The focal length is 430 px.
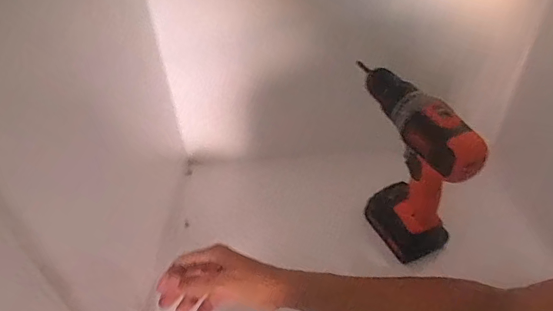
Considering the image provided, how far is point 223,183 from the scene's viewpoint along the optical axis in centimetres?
78.1

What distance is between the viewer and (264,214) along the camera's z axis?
0.798 metres

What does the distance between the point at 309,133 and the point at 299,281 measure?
0.331 m

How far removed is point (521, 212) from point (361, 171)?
0.862ft

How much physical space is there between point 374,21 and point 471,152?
0.262 meters

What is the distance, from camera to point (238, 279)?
1.517ft

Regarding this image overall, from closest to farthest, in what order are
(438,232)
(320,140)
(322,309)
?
(322,309)
(438,232)
(320,140)

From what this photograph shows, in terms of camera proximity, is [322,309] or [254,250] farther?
[254,250]

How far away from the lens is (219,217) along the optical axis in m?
0.792

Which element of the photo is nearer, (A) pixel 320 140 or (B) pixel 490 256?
(B) pixel 490 256

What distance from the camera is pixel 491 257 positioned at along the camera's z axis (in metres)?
0.607

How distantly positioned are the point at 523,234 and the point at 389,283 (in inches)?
10.87

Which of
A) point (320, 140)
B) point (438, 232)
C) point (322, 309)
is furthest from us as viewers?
point (320, 140)

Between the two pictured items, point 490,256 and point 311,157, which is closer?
point 490,256

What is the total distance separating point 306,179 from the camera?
77.9 centimetres

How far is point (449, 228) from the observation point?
0.625 meters

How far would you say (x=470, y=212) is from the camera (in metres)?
0.617

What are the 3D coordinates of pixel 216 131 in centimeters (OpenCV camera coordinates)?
(-10.1, -4.1, 74.3)

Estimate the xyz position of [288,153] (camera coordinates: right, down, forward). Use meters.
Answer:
(0.022, -0.003, 0.762)

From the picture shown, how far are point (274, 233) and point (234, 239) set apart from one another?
0.076 m

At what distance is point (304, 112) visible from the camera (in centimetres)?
71.9

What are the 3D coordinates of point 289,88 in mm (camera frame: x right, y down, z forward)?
(21, -107, 695)

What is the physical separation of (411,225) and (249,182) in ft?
1.027
